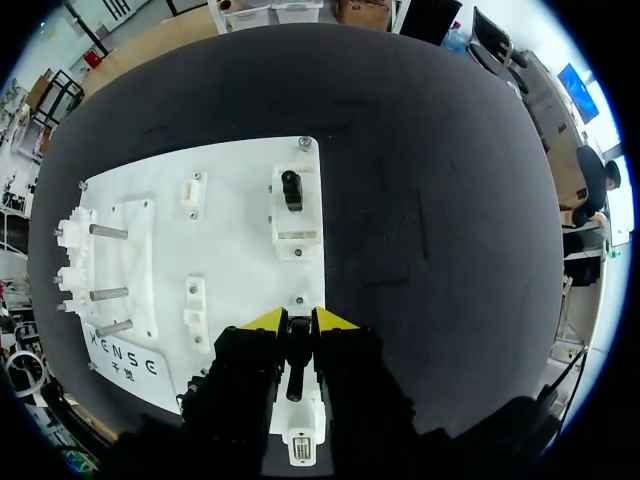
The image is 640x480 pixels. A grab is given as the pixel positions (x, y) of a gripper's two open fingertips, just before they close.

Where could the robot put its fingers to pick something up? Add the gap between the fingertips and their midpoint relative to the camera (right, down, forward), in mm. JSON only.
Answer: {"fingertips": [[177, 200], [213, 197]], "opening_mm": 33, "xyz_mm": [-85, -26, 142]}

